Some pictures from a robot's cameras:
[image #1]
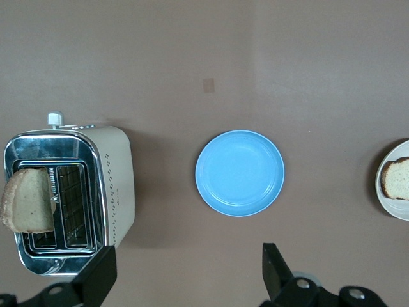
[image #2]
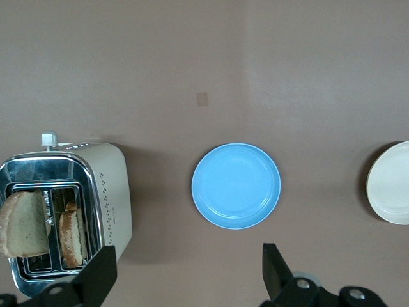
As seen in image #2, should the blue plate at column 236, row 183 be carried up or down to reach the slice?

down

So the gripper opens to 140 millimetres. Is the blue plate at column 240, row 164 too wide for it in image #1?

Yep.

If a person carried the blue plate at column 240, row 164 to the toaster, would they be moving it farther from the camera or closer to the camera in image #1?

closer

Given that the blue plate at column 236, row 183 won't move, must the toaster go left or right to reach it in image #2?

right

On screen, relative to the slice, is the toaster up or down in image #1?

up

